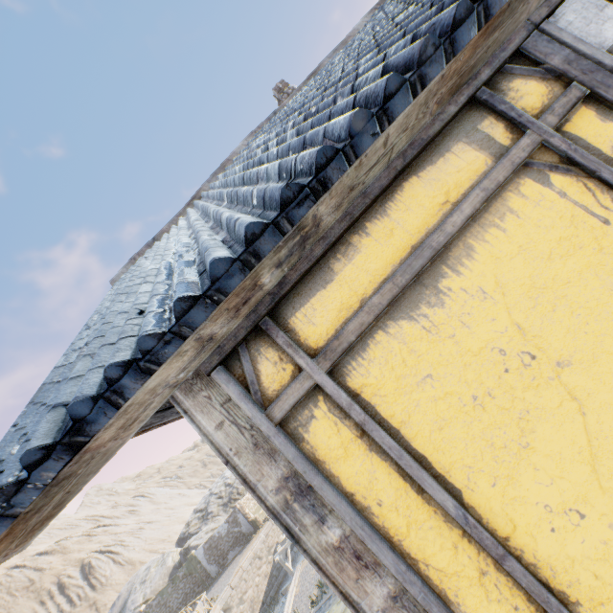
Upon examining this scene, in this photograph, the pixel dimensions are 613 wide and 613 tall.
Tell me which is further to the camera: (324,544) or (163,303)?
(324,544)

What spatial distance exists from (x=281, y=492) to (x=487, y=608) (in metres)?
1.06

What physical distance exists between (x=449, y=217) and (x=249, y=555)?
105 ft

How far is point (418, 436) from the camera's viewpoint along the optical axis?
5.05ft

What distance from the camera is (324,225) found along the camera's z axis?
4.90 feet

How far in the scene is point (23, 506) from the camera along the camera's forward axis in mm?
1172

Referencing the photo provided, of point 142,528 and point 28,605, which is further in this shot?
point 142,528

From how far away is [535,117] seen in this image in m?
1.70

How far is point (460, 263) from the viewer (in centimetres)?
164

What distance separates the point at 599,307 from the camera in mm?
1517

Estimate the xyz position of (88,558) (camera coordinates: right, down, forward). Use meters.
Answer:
(-37.55, 43.49, 52.81)

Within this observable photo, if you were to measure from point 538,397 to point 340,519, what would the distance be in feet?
3.76

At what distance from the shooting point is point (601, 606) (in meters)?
1.34

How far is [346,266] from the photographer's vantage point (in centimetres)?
172

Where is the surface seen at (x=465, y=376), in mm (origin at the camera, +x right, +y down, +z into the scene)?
(802, 356, 1551)

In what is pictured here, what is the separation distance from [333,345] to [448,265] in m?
0.75

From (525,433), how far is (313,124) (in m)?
1.94

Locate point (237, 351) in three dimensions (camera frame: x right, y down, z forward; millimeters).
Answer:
(-391, 256, 1728)

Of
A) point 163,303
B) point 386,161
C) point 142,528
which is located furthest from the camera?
point 142,528

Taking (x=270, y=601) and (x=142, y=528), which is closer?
(x=270, y=601)

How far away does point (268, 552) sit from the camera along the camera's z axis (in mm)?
26391

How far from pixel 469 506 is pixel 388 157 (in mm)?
1724

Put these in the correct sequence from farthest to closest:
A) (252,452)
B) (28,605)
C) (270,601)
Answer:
(28,605) > (270,601) > (252,452)
